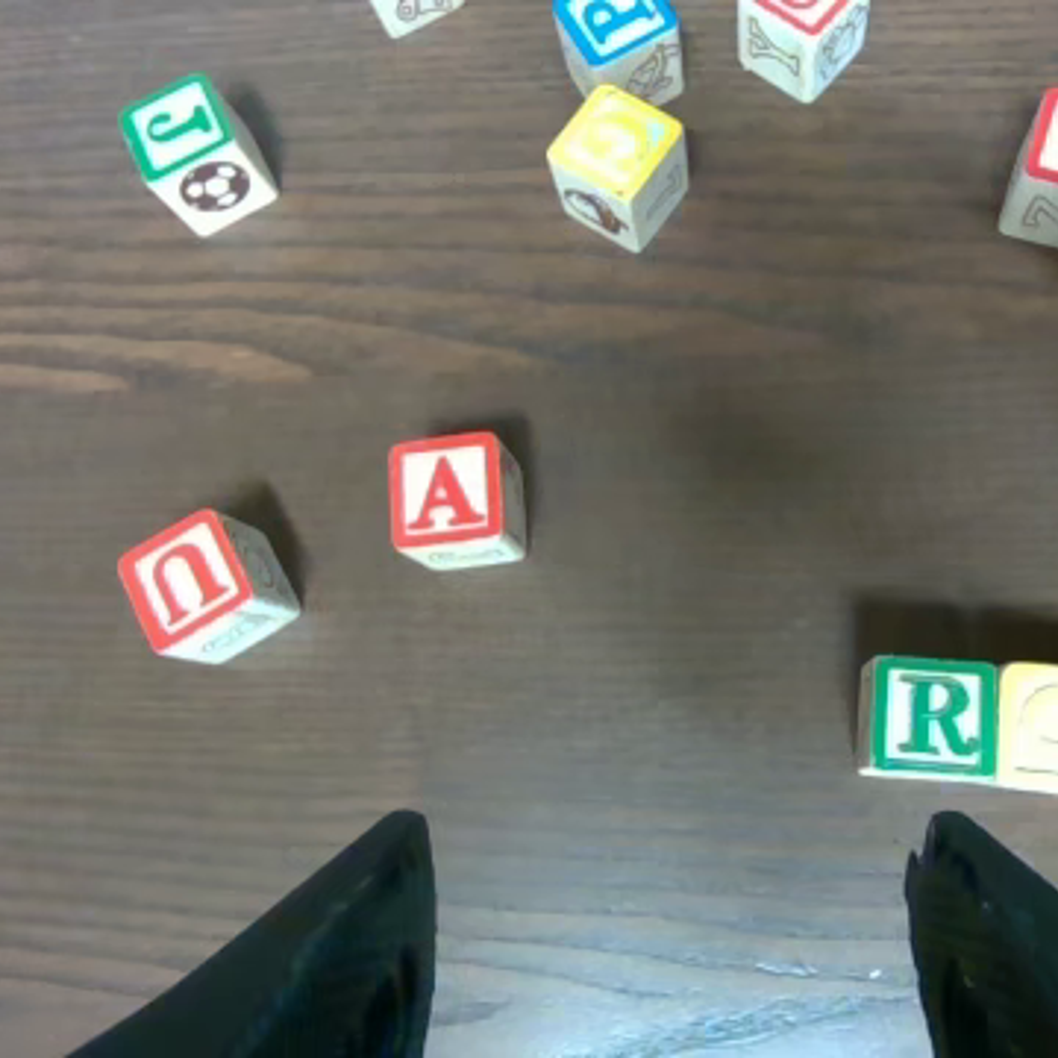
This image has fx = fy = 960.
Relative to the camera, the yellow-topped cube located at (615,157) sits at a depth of 27.4 cm.
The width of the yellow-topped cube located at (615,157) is 4.1 cm.
